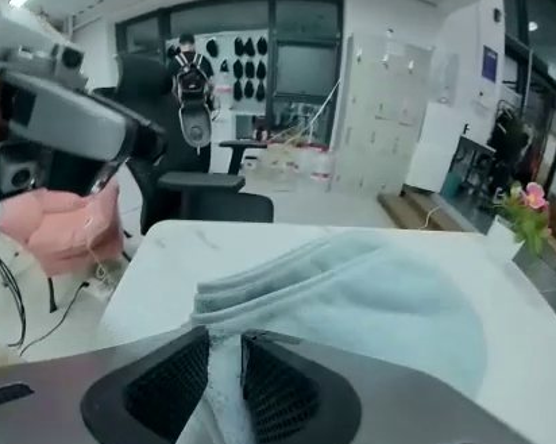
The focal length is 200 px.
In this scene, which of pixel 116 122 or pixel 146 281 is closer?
pixel 116 122

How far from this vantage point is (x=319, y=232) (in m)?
0.299

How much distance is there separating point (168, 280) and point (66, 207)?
1.238 metres

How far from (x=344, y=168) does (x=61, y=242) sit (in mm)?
2668

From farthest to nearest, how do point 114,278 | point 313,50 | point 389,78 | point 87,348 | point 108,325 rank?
point 313,50
point 389,78
point 114,278
point 87,348
point 108,325

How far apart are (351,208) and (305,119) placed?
1.456 m

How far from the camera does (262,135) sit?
282.7 centimetres

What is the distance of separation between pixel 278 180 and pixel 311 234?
2462 millimetres

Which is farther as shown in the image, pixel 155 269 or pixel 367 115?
pixel 367 115

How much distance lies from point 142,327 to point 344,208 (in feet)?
7.565

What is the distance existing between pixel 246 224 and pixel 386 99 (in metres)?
2.515

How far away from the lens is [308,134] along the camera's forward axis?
287.1 cm

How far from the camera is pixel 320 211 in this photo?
215.3 centimetres

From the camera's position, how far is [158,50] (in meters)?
2.310

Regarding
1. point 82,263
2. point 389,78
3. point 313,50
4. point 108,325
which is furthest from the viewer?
point 313,50

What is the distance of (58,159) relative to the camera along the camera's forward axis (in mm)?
93

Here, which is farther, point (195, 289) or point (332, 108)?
point (332, 108)

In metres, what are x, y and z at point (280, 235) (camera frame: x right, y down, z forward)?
(0.003, 0.018, 0.277)

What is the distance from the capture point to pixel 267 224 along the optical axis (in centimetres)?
29.3

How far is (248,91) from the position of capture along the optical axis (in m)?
2.708

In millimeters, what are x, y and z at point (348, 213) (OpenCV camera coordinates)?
(743, -86, 2172)

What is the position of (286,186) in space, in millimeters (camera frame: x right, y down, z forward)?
(114, -432, 2549)

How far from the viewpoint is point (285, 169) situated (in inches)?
103.17
